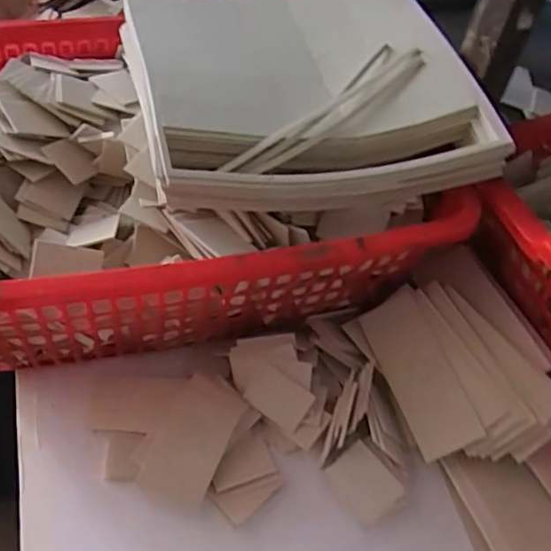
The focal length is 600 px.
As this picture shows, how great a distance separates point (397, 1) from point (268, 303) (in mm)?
313

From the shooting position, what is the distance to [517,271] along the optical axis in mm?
535

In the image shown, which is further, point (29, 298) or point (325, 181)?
point (325, 181)

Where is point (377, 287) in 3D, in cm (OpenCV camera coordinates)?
(9.4, 1.1, 55.7)

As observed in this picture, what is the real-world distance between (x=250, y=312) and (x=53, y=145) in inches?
9.18

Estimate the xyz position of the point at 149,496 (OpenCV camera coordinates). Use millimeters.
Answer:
(-101, 176, 476)

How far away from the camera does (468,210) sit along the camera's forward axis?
1.598 ft

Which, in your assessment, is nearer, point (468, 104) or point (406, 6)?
point (468, 104)

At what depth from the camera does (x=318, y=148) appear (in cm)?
48.5

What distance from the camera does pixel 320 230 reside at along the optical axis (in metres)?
0.52

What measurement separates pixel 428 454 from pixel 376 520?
6.7 centimetres

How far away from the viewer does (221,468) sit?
1.601 ft

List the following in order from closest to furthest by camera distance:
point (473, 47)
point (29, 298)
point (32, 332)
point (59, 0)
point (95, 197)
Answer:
point (29, 298), point (32, 332), point (473, 47), point (95, 197), point (59, 0)

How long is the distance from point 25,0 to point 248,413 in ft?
2.42

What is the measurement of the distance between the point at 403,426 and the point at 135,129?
34.1cm

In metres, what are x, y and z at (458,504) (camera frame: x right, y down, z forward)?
(0.147, 0.184, 0.492)

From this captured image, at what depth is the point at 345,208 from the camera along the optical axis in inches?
19.54

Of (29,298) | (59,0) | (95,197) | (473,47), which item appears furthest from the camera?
(59,0)

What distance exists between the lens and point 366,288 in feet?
1.82

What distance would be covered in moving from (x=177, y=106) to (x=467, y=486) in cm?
38.6

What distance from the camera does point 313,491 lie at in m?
0.50

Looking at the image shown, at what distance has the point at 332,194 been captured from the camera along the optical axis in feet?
1.57

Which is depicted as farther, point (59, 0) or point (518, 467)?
point (59, 0)
